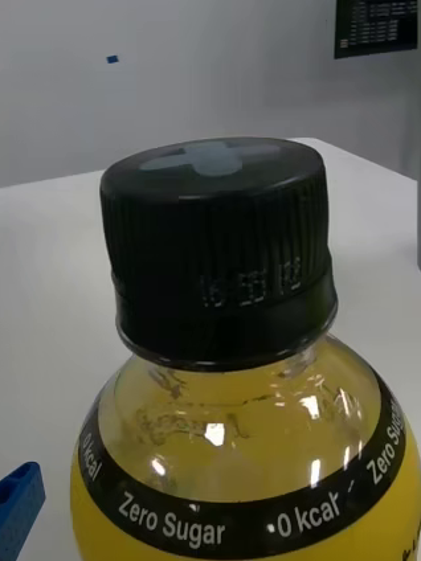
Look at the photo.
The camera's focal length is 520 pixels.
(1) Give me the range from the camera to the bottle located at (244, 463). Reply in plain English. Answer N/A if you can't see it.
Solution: It's 3.8 in away.
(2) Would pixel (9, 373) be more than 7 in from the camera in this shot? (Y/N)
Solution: Y
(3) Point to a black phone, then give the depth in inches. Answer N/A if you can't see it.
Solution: N/A
